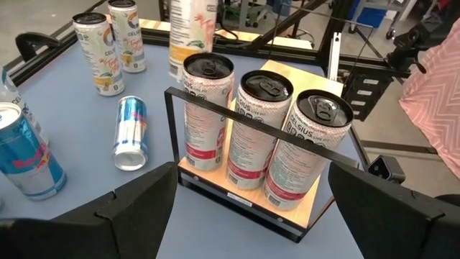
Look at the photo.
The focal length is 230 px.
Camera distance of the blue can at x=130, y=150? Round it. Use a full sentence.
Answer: The range from the camera to the blue can at x=130, y=150 is 34 cm.
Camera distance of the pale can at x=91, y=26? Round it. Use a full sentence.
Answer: The range from the camera to the pale can at x=91, y=26 is 39 cm.
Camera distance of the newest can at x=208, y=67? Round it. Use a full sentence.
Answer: The range from the camera to the newest can at x=208, y=67 is 24 cm.
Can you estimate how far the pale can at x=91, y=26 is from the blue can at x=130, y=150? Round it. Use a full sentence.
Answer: In the real scene, the blue can at x=130, y=150 and the pale can at x=91, y=26 are separated by 23 cm, point to point.
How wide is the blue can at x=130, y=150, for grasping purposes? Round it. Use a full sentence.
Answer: To fit around the blue can at x=130, y=150, the fingers should spread 4 cm.
